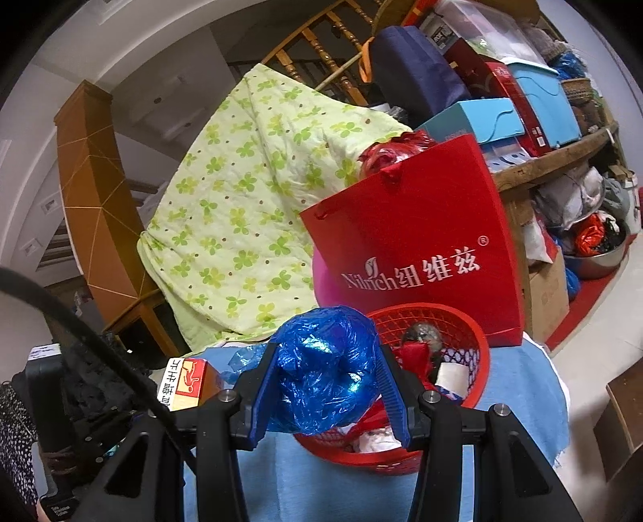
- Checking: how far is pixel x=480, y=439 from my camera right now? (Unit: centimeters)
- 6.0 cm
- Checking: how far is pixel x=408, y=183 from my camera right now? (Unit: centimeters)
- 27.7 cm
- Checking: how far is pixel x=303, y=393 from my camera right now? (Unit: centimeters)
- 10.6 cm
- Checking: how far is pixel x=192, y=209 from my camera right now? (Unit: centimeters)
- 115.4 cm
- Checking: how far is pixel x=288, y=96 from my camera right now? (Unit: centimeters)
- 93.1 cm
